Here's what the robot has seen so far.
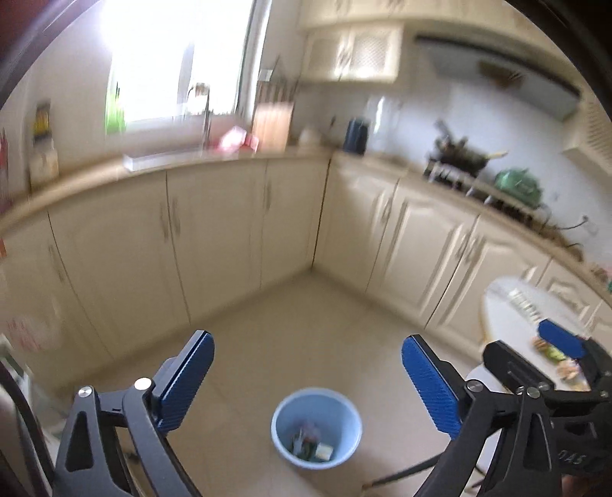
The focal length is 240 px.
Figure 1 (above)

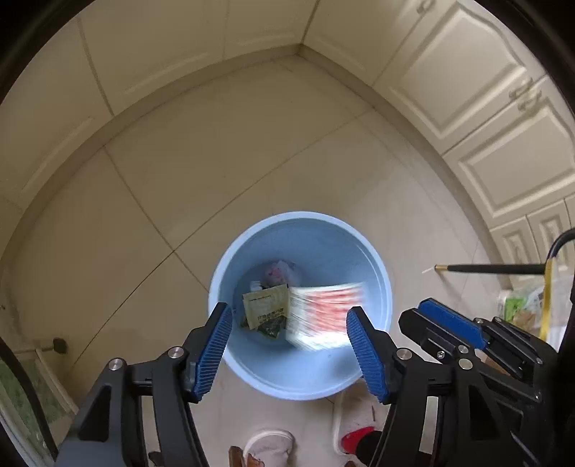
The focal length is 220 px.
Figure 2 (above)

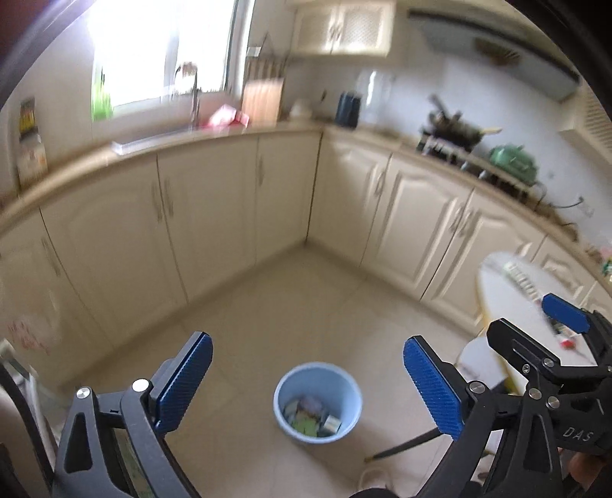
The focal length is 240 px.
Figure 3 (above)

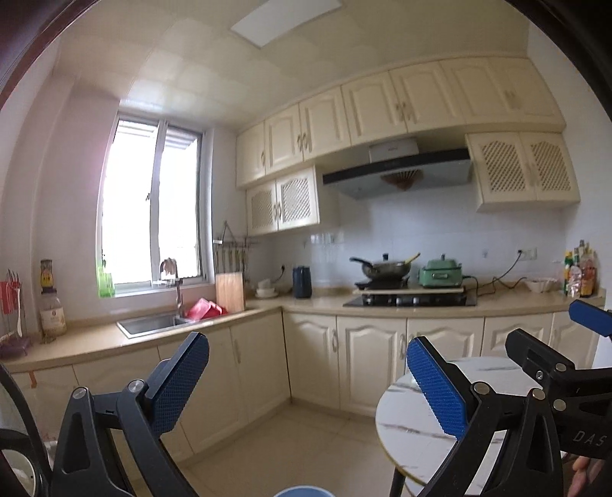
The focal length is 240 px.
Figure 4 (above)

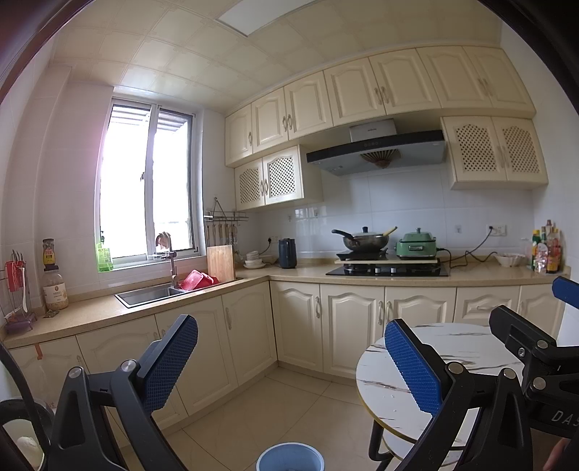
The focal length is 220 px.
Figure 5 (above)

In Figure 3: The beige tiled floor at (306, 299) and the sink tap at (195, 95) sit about 47.5 inches from each other.
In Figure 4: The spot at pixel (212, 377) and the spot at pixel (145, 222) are 48.3 inches apart.
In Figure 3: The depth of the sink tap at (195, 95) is 34.8 inches.
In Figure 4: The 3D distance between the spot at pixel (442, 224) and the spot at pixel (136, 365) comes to 79.8 inches.
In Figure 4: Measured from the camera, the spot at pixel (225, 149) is 78.1 inches away.
